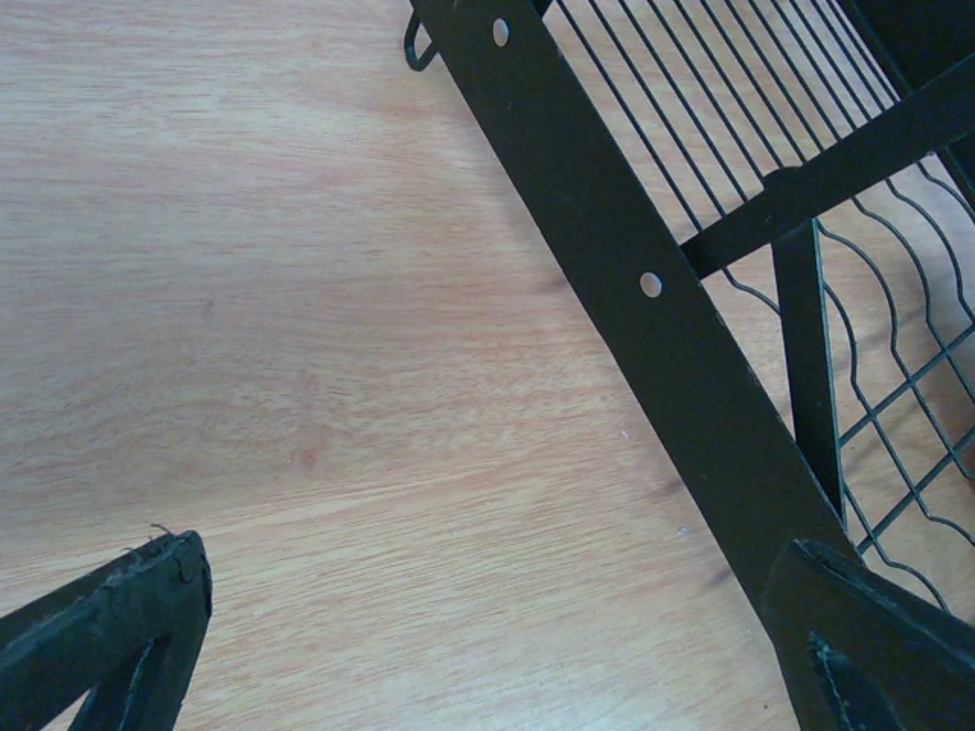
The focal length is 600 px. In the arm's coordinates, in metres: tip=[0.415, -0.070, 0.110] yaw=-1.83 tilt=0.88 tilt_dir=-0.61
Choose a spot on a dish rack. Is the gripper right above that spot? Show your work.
Dish rack: at (703, 153)
Spot straight below the gripper: (363, 574)
Error right in the picture ≈ 0.141 m
Error up in the picture ≈ 0.190 m
Picture right, in the arm's axes = (cos(yaw), sin(yaw)) = (cos(-1.83), sin(-1.83)) = (-0.256, -0.967)
Picture up, in the arm's axes = (-sin(yaw), cos(yaw)) = (0.967, -0.256)
Move = error right · picture right + error up · picture up = 0.141 · (-0.256, -0.967) + 0.190 · (0.967, -0.256) = (0.148, -0.185) m
Target = tip + move = (0.415, -0.070) + (0.148, -0.185) = (0.563, -0.255) m
Distance to move = √(0.148² + (-0.185)²) = 0.237 m
Lined up (within 0.02 m)? 0.237 ≥ 0.02, so no
